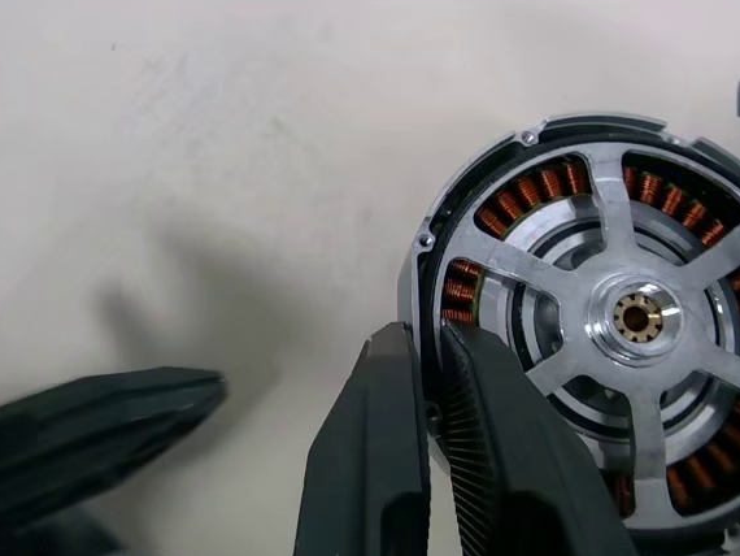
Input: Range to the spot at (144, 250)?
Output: Approx. 22.3 cm.
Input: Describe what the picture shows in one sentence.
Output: Dark gripper fingers reach over a pale surface, with two of them at the edge of a round, silver-spoked motor that has copper windings inside.
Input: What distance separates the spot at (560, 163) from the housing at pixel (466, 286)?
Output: Approx. 3.2 cm.
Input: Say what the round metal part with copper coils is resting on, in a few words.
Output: a pale, off-white surface
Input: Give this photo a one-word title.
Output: Motor
